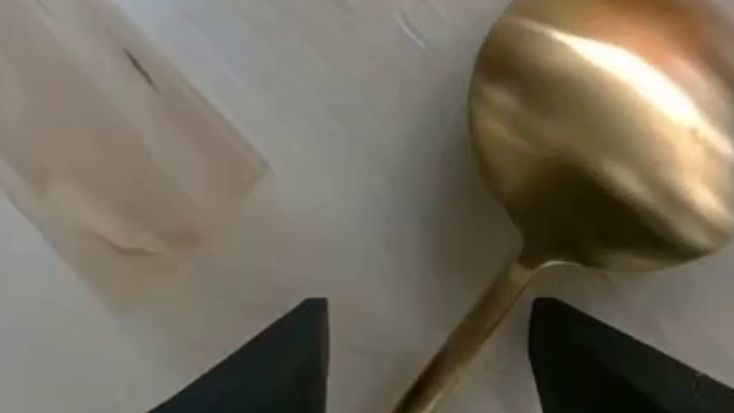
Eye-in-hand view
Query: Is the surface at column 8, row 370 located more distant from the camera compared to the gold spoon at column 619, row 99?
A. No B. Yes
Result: B
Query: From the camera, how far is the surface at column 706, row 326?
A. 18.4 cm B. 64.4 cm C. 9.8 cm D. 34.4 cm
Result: C
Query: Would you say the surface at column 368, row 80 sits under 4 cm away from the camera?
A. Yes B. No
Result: B
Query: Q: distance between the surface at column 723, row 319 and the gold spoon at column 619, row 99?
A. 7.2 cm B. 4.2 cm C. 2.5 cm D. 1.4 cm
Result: B
